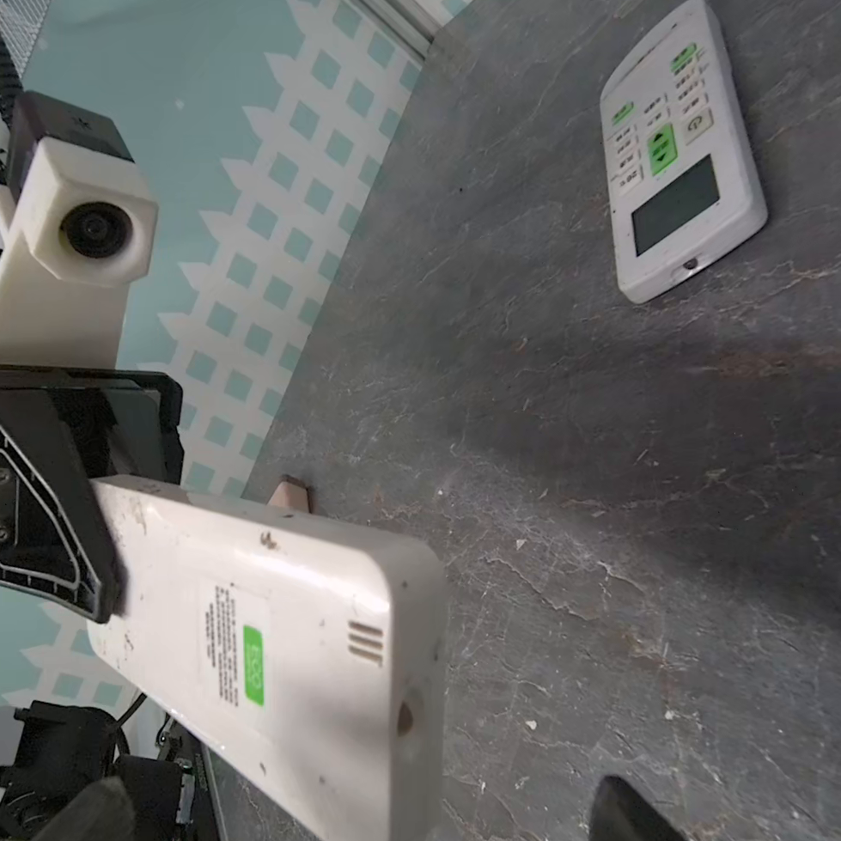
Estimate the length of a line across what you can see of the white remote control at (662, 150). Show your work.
Actual size ≈ 6.3 cm
Edge pixels: (606, 165), (744, 130)
Size in pixels = √((744 − 606)² + (165 − 130)²) = 142 px
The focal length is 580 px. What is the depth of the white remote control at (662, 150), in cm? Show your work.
Distance from the camera = focal length × actual size / size in pixels = 580 × 6.3 / 142 = 25.7 cm
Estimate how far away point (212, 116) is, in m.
0.655
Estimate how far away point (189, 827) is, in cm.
45.8
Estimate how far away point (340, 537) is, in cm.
10.5
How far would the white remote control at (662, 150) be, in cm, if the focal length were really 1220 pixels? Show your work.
Distance from the camera = focal length × actual size / size in pixels = 1220 × 6.3 / 142 = 54.1 cm
